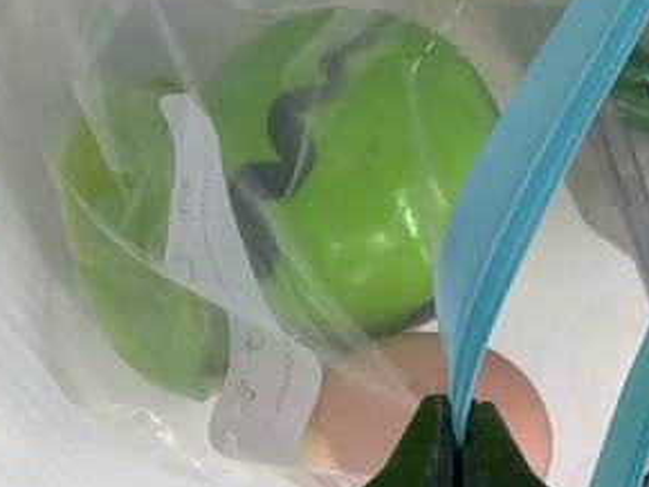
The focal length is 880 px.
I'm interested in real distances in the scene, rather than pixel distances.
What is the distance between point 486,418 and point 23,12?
0.20 m

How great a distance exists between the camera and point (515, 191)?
11.2cm

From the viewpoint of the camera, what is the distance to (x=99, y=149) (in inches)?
10.29

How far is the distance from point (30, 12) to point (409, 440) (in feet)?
0.67

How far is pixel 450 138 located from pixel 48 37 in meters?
0.14

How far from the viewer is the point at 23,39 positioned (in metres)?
0.27

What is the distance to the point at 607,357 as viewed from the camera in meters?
0.38

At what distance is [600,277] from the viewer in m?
0.37

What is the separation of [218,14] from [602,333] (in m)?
0.21

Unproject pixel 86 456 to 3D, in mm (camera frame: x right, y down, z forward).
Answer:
(-80, 73, 312)

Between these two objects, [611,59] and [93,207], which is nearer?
[611,59]

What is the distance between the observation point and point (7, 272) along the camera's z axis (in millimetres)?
289

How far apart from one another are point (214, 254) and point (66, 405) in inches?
5.34

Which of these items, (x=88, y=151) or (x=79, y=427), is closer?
(x=88, y=151)

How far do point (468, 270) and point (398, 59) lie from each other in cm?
10.0

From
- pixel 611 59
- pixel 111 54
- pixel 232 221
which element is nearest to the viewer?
pixel 611 59

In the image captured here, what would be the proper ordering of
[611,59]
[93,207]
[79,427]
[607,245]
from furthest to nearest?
[607,245] → [79,427] → [93,207] → [611,59]

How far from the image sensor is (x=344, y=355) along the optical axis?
20.7 cm

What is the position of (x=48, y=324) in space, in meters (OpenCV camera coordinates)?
(-0.087, 0.026, 0.297)

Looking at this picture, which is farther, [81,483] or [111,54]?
[81,483]

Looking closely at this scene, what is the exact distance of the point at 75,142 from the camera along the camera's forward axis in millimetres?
276

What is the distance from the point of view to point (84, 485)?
31.5 cm

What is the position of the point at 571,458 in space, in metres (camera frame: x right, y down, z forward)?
(0.114, 0.100, 0.391)
